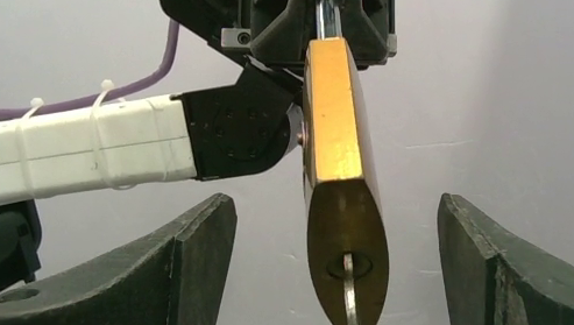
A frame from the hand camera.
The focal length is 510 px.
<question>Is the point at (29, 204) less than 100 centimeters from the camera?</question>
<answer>yep</answer>
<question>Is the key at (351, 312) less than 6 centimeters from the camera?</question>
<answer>nope</answer>
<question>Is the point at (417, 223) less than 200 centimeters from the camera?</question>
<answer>yep</answer>
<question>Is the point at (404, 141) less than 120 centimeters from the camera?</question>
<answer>yep</answer>
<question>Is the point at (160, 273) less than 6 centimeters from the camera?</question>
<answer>nope</answer>
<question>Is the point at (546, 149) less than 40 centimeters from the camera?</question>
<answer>nope</answer>
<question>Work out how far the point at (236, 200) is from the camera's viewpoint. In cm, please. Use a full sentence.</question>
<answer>The point at (236, 200) lies at roughly 71.9 centimeters from the camera.</answer>
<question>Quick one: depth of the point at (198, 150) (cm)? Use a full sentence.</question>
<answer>Seen from the camera, the point at (198, 150) lies at a depth of 32.4 centimeters.</answer>
